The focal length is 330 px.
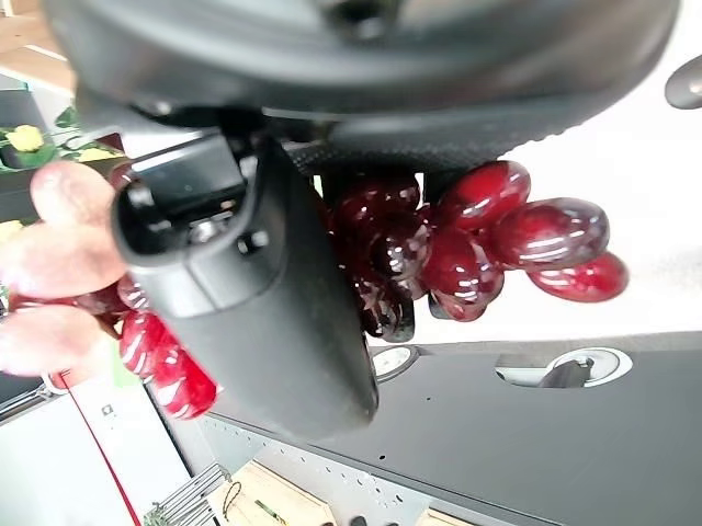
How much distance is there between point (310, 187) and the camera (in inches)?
3.22

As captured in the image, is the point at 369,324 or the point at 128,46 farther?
the point at 369,324

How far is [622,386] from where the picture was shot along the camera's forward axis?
499mm

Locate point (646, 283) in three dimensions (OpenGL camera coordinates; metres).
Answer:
(0.478, -0.016, -0.536)

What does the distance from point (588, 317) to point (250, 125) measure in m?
0.72

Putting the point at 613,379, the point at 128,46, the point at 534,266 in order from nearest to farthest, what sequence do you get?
the point at 128,46
the point at 534,266
the point at 613,379

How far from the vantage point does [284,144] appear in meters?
0.07

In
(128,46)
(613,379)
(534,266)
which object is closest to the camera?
(128,46)

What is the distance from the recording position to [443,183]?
0.10m

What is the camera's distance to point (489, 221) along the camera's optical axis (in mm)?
96

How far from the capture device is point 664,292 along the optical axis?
525mm

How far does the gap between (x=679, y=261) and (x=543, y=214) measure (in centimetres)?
61.2

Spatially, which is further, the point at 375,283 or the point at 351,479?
the point at 351,479

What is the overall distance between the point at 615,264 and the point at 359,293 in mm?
80

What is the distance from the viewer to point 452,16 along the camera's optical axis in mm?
44

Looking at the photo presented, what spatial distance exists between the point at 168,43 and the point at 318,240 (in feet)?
0.12

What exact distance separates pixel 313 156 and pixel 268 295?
0.125ft

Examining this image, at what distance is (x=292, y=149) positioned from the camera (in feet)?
0.23

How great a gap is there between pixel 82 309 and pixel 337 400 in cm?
9.3

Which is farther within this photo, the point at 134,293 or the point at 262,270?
the point at 134,293

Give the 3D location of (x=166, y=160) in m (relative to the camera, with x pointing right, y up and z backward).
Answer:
(-0.030, 0.019, -0.055)

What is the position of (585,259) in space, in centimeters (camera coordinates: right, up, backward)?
(6.3, 0.4, -9.0)

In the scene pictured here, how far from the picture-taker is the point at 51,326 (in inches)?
4.18
